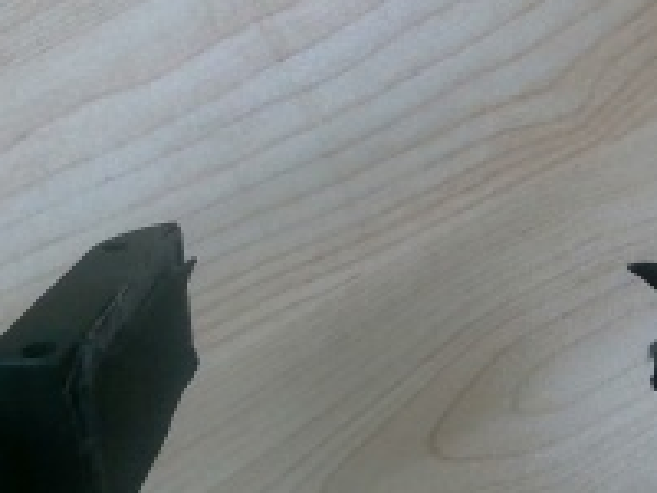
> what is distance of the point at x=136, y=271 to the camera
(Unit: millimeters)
95
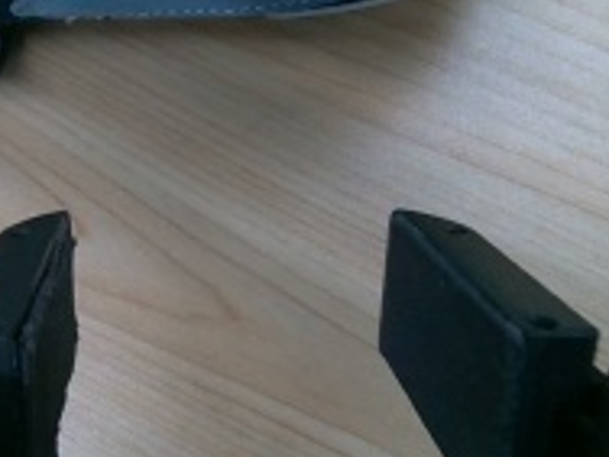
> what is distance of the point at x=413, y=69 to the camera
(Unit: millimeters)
170
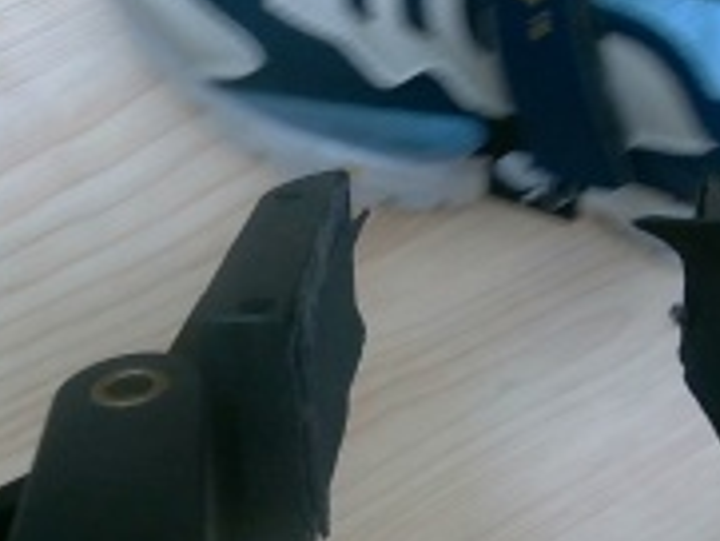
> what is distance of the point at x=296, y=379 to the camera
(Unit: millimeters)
82
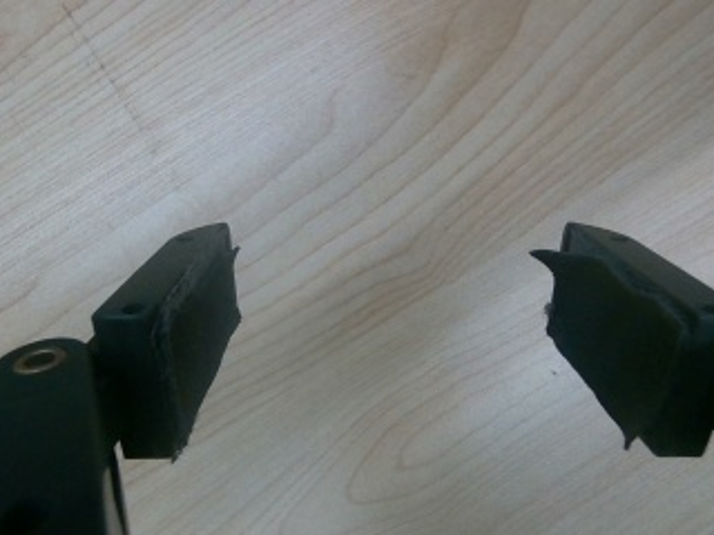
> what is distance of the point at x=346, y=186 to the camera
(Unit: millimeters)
182
